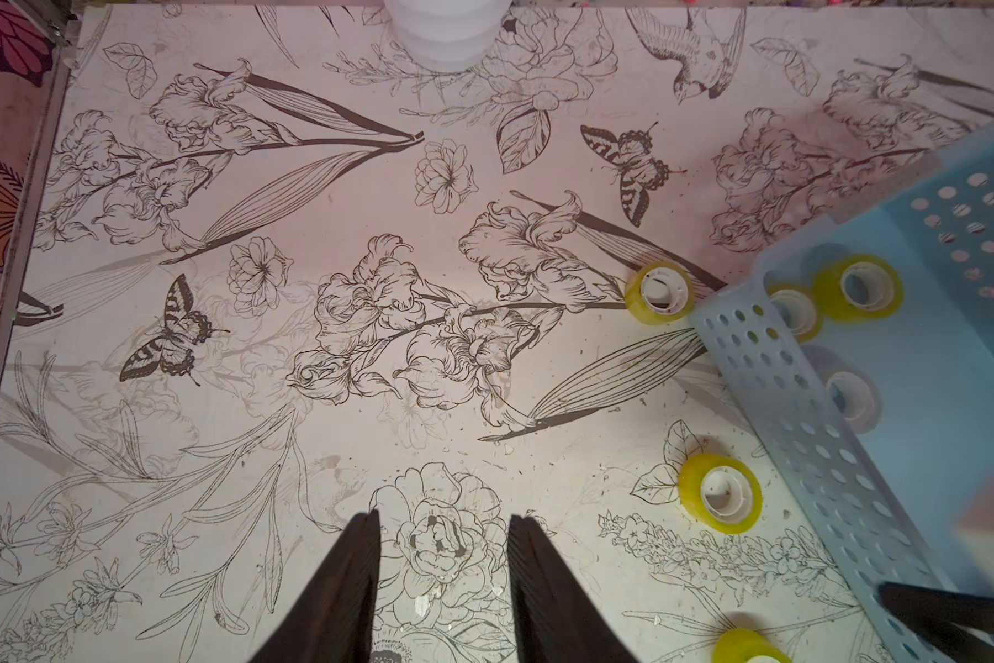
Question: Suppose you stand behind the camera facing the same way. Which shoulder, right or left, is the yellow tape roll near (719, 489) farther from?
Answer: left

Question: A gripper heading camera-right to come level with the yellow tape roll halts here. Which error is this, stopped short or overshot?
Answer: stopped short

